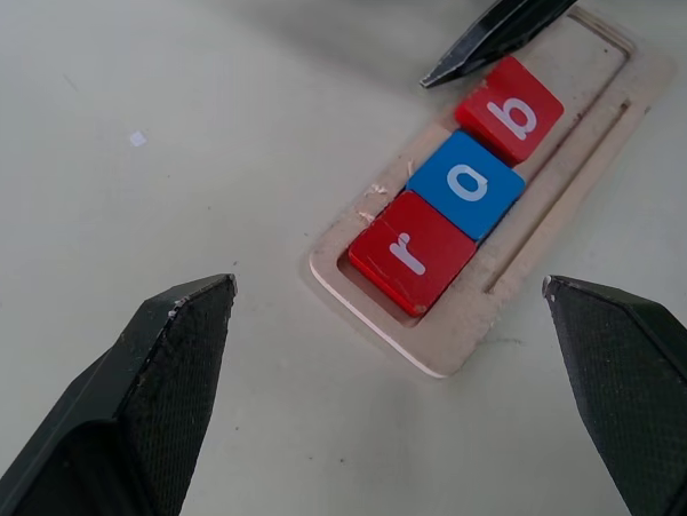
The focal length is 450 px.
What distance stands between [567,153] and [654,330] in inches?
4.51

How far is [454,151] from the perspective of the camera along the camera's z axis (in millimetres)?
157

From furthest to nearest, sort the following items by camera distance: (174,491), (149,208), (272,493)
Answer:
1. (149,208)
2. (272,493)
3. (174,491)

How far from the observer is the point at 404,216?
0.147 meters

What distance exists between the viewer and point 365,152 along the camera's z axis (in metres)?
0.162

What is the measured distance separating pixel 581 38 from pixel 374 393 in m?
0.167

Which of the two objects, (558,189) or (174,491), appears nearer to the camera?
(174,491)

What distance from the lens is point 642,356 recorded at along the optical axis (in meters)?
0.068

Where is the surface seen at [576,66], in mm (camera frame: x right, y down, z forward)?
(94, -78, 179)

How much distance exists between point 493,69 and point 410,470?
14.8 cm

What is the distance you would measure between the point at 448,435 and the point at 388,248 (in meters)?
0.060

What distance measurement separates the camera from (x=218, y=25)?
6.81 inches

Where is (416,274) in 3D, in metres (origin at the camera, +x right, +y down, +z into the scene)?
(0.023, 0.005, 0.142)

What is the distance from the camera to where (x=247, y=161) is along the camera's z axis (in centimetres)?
15.6

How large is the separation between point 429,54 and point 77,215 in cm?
14.1

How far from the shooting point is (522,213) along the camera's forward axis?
15.6 cm

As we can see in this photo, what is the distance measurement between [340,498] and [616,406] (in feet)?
0.267

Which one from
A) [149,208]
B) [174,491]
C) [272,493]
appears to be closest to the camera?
[174,491]

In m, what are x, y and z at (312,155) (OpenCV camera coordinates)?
(-0.011, -0.036, 0.159)

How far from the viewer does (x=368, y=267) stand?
142 millimetres

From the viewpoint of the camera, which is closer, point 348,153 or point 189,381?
point 189,381

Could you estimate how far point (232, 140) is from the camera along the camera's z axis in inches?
6.23

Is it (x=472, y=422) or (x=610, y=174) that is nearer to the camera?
(x=472, y=422)
